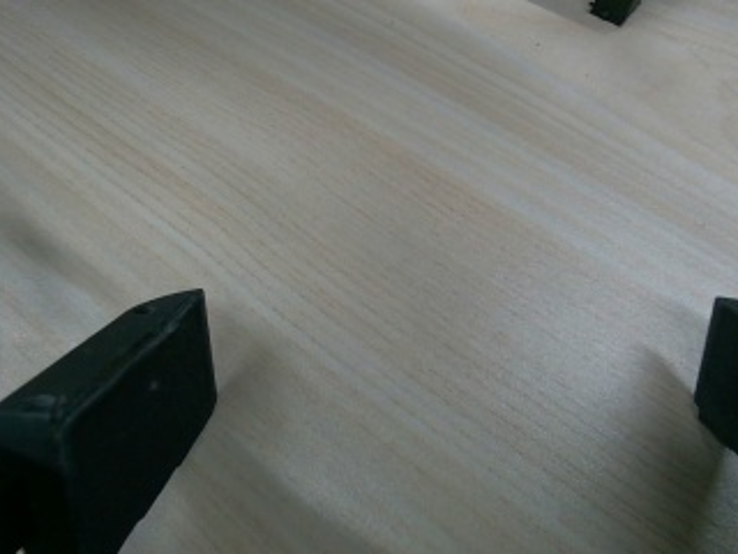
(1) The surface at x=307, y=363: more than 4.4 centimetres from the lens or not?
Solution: Yes
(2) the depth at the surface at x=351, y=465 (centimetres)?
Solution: 9
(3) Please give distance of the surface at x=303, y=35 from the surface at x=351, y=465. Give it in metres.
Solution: 0.12
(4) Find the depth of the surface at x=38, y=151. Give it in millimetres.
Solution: 131
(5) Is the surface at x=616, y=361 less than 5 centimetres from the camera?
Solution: No
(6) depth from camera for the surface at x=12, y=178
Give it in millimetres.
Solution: 128
